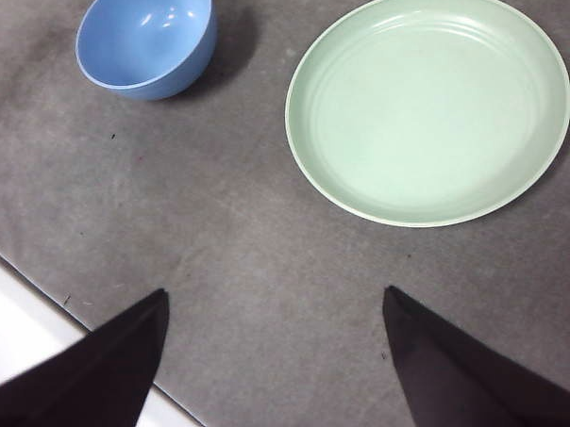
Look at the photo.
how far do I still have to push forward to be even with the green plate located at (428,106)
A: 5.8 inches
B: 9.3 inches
B
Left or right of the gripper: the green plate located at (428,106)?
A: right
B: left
A
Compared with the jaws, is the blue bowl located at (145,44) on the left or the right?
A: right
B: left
B
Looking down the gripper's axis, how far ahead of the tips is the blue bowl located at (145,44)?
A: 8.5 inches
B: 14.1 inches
B
